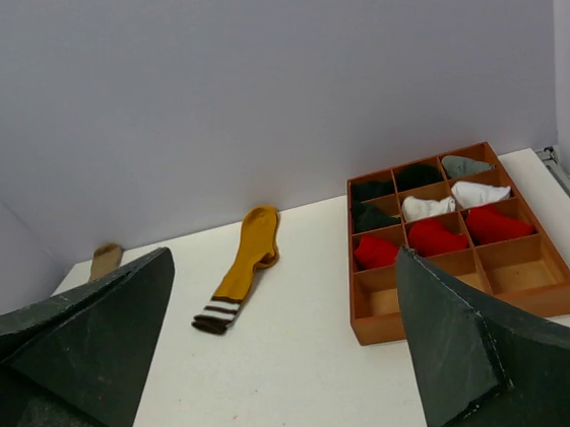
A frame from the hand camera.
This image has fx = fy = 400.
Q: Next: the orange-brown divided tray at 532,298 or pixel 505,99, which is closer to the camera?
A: the orange-brown divided tray at 532,298
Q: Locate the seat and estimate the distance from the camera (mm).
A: I can't tell, because I don't see any seat.
